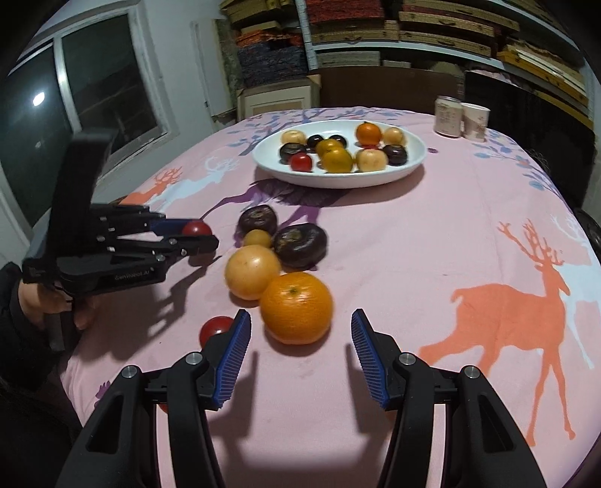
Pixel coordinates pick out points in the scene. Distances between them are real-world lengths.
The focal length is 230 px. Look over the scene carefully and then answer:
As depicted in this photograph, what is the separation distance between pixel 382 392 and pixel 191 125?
1.695 m

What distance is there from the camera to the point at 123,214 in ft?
0.549

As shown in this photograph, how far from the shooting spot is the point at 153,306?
18.6 cm

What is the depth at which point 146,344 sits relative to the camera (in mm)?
156

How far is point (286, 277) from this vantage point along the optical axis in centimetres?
14.2

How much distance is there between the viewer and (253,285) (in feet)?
0.536

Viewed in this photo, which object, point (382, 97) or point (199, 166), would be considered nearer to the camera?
point (199, 166)

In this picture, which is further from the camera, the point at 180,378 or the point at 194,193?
the point at 194,193

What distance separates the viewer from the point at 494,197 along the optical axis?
22.0cm

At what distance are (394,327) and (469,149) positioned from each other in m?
0.422

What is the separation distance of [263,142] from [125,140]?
129.8 cm

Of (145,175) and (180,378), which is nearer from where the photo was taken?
(180,378)

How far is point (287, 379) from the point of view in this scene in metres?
0.131

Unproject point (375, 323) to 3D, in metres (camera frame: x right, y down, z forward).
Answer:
(0.050, 0.047, 0.149)

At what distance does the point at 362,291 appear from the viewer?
0.169m

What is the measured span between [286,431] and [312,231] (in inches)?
6.02

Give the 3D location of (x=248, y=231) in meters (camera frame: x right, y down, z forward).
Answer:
(-0.053, -0.024, 0.221)

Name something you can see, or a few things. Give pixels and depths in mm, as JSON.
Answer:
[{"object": "tomato", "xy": [196, 228], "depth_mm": 202}]
